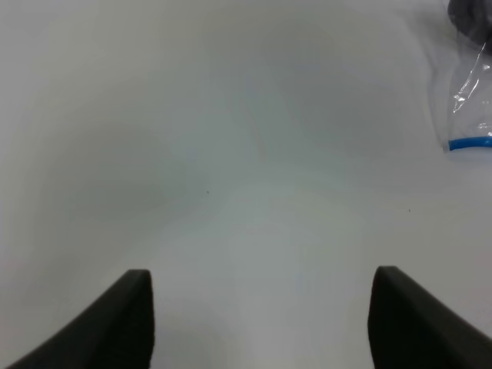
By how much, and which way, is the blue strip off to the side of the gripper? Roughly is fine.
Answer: 20 centimetres to the right
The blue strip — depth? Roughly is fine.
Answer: 45 centimetres
